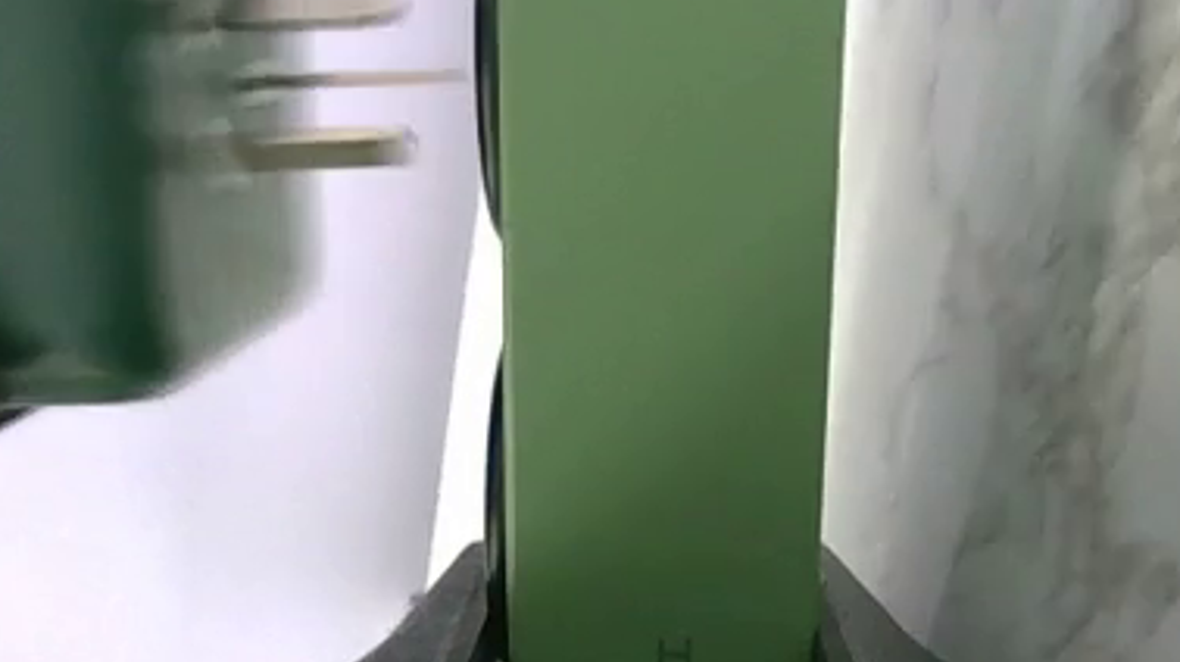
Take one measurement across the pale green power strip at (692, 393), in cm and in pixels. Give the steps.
Physical span ≈ 2.6 cm
Opposite edges: (507, 393), (822, 393)
Span in the image = 822 − 507 = 315 px
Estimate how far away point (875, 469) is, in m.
0.16
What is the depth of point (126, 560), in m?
0.65
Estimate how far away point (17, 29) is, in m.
0.10
